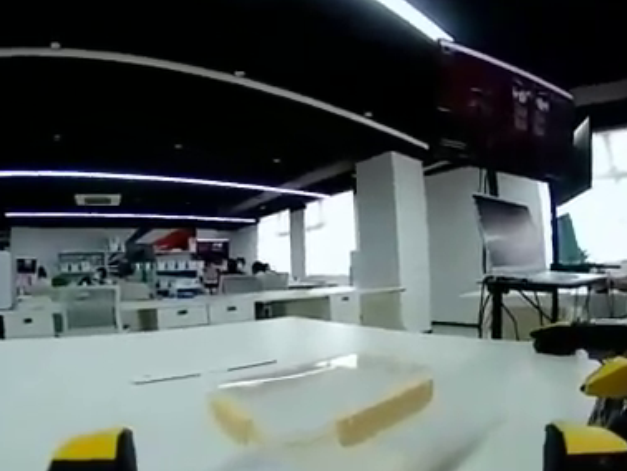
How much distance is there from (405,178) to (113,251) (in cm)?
534.2

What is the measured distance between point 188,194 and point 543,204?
5978 millimetres

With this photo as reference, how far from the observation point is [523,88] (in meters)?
0.90

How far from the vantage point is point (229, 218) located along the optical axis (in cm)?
641.4

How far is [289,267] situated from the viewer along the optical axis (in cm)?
614.4

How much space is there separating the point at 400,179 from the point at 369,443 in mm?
4680

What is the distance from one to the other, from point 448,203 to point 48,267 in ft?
23.58

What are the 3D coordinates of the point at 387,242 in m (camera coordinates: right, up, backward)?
(0.993, -0.094, -4.650)

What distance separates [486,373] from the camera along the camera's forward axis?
1.618ft

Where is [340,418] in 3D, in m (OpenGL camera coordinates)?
(0.017, -0.121, -0.209)

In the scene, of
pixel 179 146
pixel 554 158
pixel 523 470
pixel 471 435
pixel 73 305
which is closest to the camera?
pixel 523 470

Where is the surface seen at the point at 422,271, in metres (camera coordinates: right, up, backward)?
(1.509, -0.483, -4.688)

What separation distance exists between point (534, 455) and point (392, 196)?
458.6cm

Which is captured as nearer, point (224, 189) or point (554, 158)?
point (554, 158)

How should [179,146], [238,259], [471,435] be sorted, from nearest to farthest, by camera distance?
[471,435]
[179,146]
[238,259]

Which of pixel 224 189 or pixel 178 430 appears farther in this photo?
pixel 224 189

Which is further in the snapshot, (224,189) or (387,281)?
(224,189)

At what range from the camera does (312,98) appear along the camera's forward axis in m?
3.51

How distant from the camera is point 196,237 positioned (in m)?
6.43

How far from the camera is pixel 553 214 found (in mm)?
1470

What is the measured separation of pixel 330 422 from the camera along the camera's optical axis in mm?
208

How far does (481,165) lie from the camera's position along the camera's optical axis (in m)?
0.93

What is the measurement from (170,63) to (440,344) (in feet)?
10.03
